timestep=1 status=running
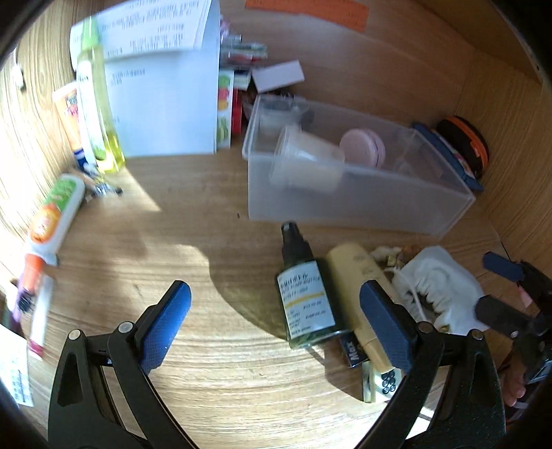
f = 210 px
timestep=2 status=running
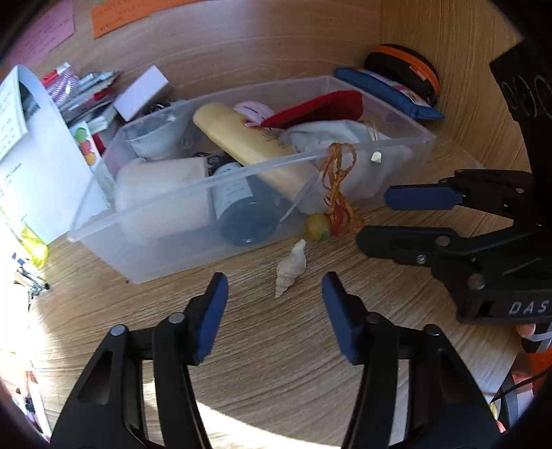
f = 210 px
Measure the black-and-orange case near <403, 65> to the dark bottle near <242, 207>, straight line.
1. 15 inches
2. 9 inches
1.
